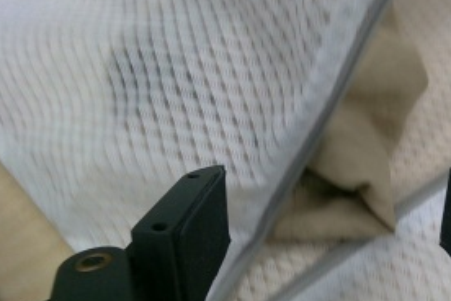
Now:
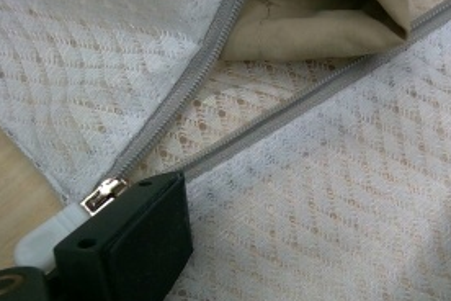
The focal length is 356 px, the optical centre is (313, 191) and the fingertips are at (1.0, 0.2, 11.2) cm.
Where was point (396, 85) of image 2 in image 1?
[390, 250]
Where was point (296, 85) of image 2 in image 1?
[316, 253]
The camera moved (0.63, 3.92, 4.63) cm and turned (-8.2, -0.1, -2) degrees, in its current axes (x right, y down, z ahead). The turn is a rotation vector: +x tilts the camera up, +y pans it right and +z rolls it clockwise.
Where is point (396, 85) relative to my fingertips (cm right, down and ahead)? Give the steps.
Same point in image 1: (390, 250)
Lens distortion: small
Corrected for the turn = (390, 250) rotated by (8.2, 0.1, 2) degrees = (388, 201)
Disparity in y = 201 - 85 = 116 px
Pixels from centre = 201 - 191 = 10 px
Depth = (focal length * move down - pixels from centre * move ahead) / disparity = (356 * 3.92 - 10 * 4.63) / 116 = (1395.52 - 46.3) / 116 = 1349.22 / 116 = 11.6 cm
Right of the camera = (x - centre x) * depth / focal length = (396 - 313) * 11.6 / 356 = 2.7 cm
Down from the camera = (y - centre y) * depth / focal length = (85 - 191) * 11.6 / 356 = -3.5 cm
Offset = (right, down, depth) - fingertips = (2.7, -3.5, 11.6) - (1.0, 0.2, 11.2) = (1.7, -3.7, 0.4) cm
Between the fingers? no
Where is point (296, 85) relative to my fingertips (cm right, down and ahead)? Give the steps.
Same point in image 1: (316, 253)
Lens distortion: small
Corrected for the turn = (316, 253) rotated by (8.2, 0.1, 2) degrees = (315, 202)
Disparity in y = 202 - 85 = 117 px
Pixels from centre = 202 - 191 = 11 px
Depth = (focal length * move down - pixels from centre * move ahead) / disparity = (356 * 3.92 - 11 * 4.63) / 117 = (1395.52 - 50.93) / 117 = 1344.59 / 117 = 11.5 cm
Right of the camera = (x - centre x) * depth / focal length = (296 - 313) * 11.5 / 356 = -0.5 cm
Down from the camera = (y - centre y) * depth / focal length = (85 - 191) * 11.5 / 356 = -3.4 cm
Offset = (right, down, depth) - fingertips = (-0.5, -3.4, 11.5) - (1.0, 0.2, 11.2) = (-1.5, -3.6, 0.3) cm
Between the fingers? no
